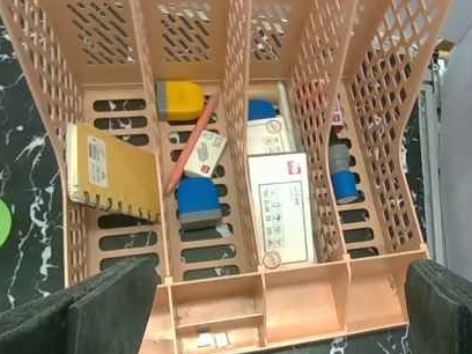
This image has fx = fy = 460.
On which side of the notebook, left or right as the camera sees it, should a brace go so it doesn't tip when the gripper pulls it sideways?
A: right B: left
A
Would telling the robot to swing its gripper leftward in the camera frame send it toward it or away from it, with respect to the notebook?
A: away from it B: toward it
B
